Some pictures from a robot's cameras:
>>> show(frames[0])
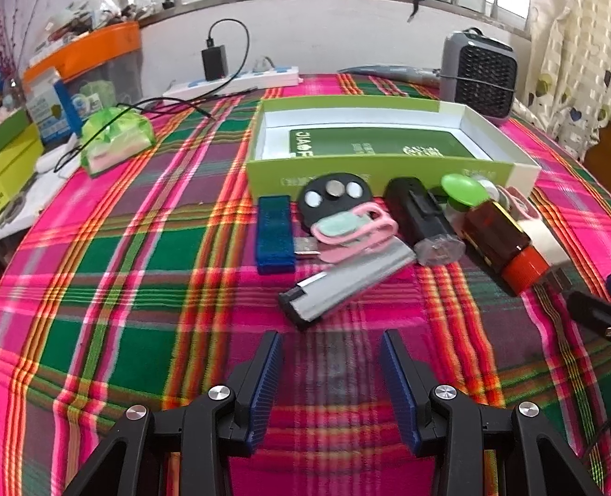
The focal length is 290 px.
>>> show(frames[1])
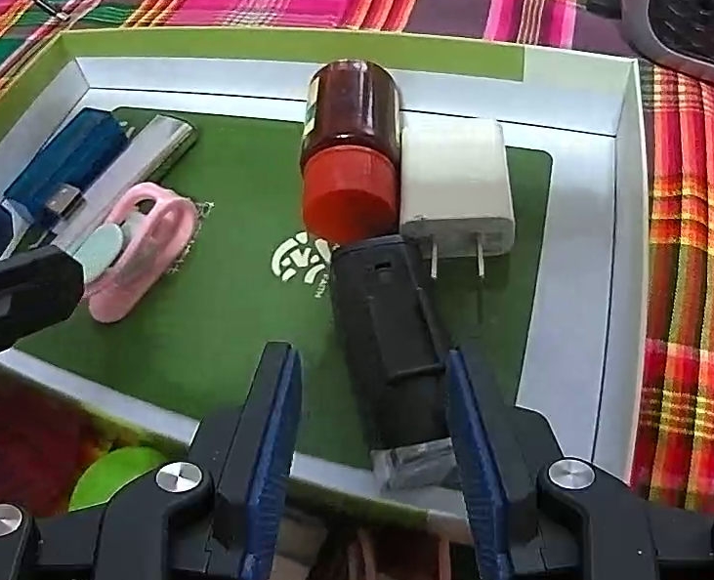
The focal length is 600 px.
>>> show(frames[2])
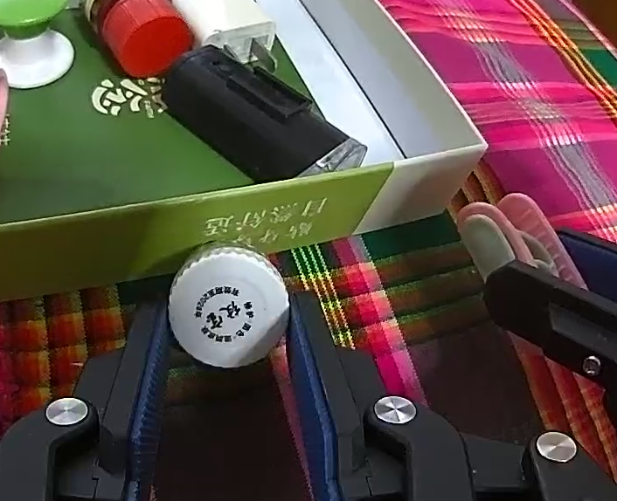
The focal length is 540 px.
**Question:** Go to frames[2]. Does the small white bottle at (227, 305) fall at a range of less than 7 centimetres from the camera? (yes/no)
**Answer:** no

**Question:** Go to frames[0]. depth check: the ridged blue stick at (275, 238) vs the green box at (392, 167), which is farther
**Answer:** the green box

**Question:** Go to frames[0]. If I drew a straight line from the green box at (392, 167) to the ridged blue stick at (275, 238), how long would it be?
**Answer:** approx. 9.2 centimetres

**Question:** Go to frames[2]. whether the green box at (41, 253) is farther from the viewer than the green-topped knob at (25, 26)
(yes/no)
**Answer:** no

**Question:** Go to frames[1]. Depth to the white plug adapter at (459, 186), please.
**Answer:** approx. 16.8 centimetres

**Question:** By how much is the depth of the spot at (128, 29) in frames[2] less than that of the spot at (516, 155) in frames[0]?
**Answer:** 4.9 centimetres

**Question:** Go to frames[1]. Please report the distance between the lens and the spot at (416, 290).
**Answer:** approx. 15.2 centimetres

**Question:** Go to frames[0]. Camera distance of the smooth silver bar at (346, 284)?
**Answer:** approx. 13.9 centimetres

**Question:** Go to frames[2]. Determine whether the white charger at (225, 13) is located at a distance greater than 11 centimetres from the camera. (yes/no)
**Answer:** yes

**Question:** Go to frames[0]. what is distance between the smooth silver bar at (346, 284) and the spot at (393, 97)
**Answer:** approx. 24.1 centimetres

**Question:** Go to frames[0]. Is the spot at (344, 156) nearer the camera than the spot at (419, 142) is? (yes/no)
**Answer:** yes

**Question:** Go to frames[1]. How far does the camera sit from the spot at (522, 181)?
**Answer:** approx. 19.1 centimetres

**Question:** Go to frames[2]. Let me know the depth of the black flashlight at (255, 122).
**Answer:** approx. 15.6 centimetres

